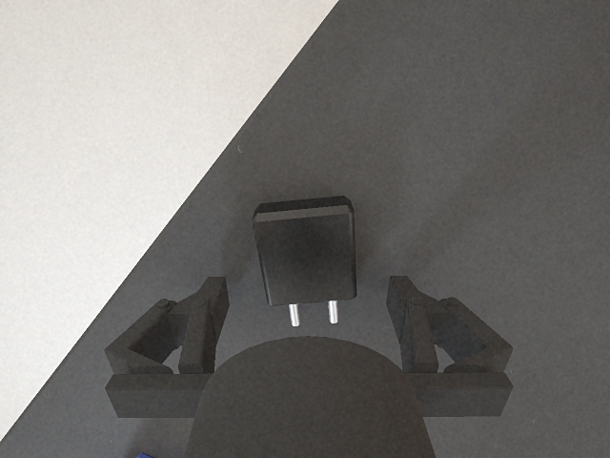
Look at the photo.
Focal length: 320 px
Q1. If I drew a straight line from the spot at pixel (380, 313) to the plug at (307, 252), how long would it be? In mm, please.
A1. about 62mm

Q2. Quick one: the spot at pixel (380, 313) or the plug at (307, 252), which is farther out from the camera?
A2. the spot at pixel (380, 313)

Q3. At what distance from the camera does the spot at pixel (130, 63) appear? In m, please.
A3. about 0.74m

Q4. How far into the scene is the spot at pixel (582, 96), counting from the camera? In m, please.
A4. about 0.12m

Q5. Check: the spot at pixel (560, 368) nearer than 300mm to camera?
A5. yes

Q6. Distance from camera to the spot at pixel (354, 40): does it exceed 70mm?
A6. yes

